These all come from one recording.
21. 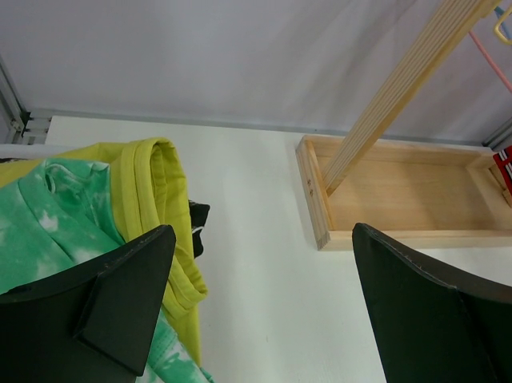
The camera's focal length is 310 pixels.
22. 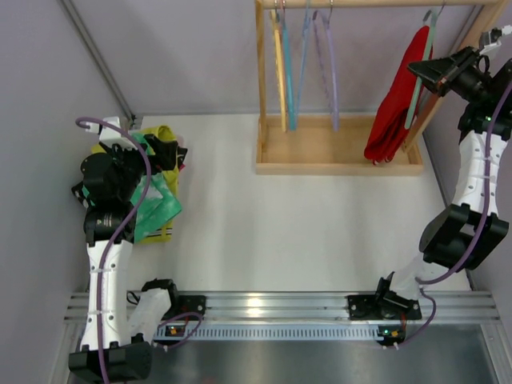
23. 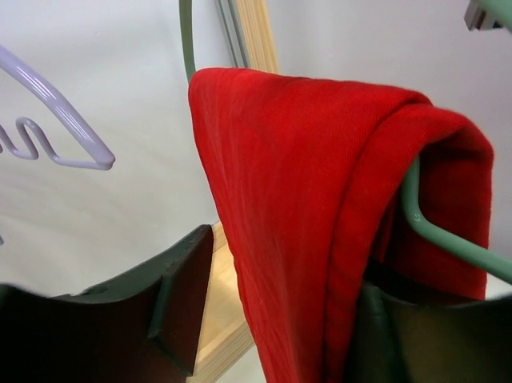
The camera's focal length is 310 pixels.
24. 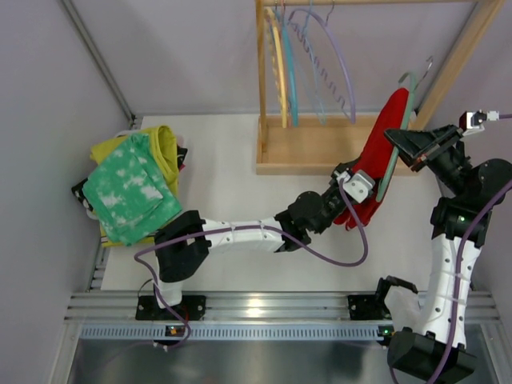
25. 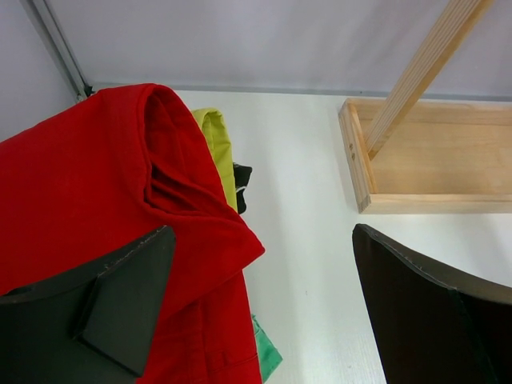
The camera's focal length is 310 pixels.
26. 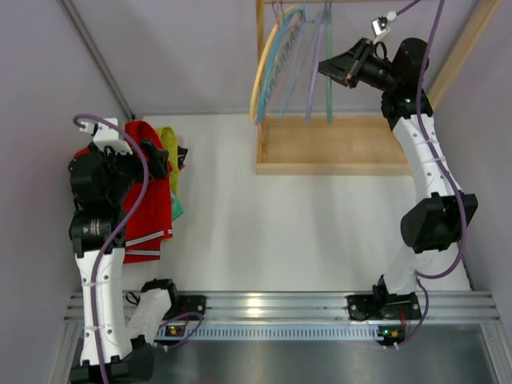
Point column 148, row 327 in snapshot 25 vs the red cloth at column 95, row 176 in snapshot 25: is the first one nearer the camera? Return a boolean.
True
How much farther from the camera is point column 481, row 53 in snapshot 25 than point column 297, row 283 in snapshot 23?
57.0 centimetres.
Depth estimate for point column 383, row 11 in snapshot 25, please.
Around 56.9 centimetres.
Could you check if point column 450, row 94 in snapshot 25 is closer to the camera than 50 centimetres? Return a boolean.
False
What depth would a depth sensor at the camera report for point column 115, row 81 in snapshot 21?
Around 56.9 centimetres.
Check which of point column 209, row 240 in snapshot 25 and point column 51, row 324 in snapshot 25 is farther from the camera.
Point column 209, row 240 in snapshot 25.
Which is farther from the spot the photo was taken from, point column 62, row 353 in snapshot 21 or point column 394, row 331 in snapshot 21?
Point column 394, row 331 in snapshot 21.
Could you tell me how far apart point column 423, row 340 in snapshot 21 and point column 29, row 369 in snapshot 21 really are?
Around 9.3 centimetres.
